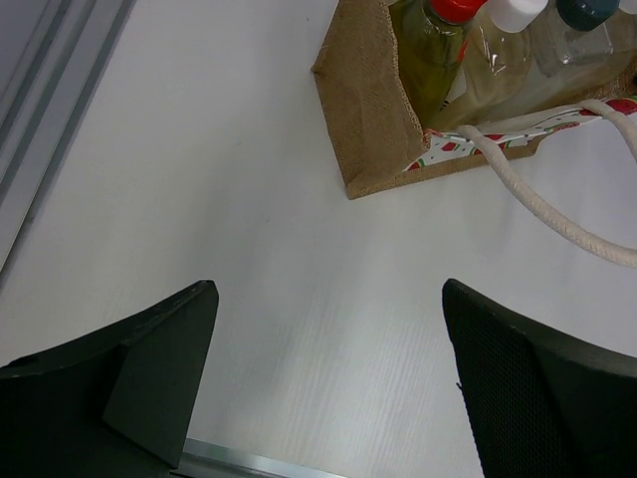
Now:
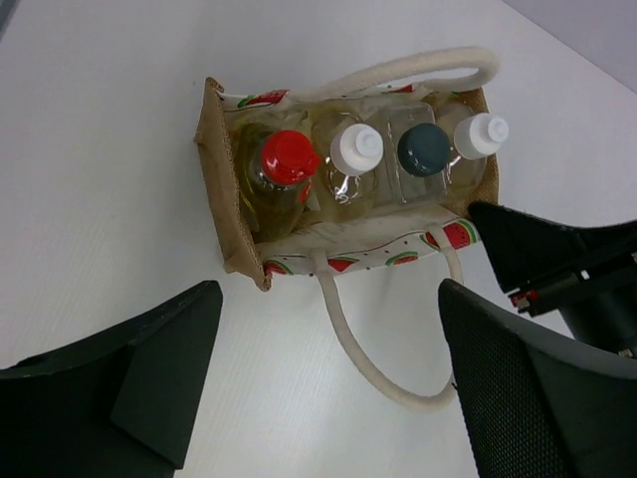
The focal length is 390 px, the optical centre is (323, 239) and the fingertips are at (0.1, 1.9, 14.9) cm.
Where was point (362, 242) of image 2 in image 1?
[511, 127]
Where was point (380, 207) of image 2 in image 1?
[528, 89]
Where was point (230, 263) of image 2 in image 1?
[354, 184]
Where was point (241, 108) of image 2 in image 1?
out of view
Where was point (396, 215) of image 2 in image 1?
[545, 98]
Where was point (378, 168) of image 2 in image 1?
[535, 29]
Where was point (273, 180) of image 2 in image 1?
[441, 15]
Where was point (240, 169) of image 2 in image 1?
[398, 25]
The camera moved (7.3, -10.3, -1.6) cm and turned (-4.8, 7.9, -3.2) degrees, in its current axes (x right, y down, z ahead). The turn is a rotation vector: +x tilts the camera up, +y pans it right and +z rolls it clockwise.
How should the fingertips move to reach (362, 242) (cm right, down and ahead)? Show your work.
Match in image 1: (511, 127)
Lens distortion: small
With the camera's turn undone = (511, 127) rotated by (4.8, -7.9, 3.2) degrees = (459, 107)
Shift in y = 107 - 242 = -135 px
Pixels from centre = 107 - 239 = -132 px
Depth = (focal length × move down - pixels from centre × move ahead) / shift = (390 × (-10.3) - (-132) × (-1.6)) / (-135) = (-4017 - 211.2) / (-135) = -4228.2 / (-135) = 31.3 cm
Right of the camera = (x - centre x) × depth / focal length = (362 - 323) × 31.3 / 390 = 3.1 cm
Down from the camera = (y - centre y) × depth / focal length = (242 - 239) × 31.3 / 390 = 0.2 cm
From the fingertips = (right, down, depth) - fingertips = (3.1, 0.2, 31.3) - (0.1, 1.9, 14.9) = (3.0, -1.7, 16.4) cm
Is that point where the fingertips would close? no
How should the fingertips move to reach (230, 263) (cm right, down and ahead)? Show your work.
Match in image 1: (354, 184)
Lens distortion: small
With the camera's turn undone = (354, 184) rotated by (4.8, -7.9, 3.2) degrees = (304, 151)
Shift in y = 151 - 263 = -112 px
Pixels from centre = 151 - 239 = -88 px
Depth = (focal length × move down - pixels from centre × move ahead) / shift = (390 × (-10.3) - (-88) × (-1.6)) / (-112) = (-4017 - 140.8) / (-112) = -4157.8 / (-112) = 37.1 cm
Right of the camera = (x - centre x) × depth / focal length = (230 - 323) × 37.1 / 390 = -8.8 cm
Down from the camera = (y - centre y) × depth / focal length = (263 - 239) × 37.1 / 390 = 2.3 cm
From the fingertips = (right, down, depth) - fingertips = (-8.8, 2.3, 37.1) - (0.1, 1.9, 14.9) = (-8.9, 0.4, 22.2) cm
Is that point where the fingertips would close? no
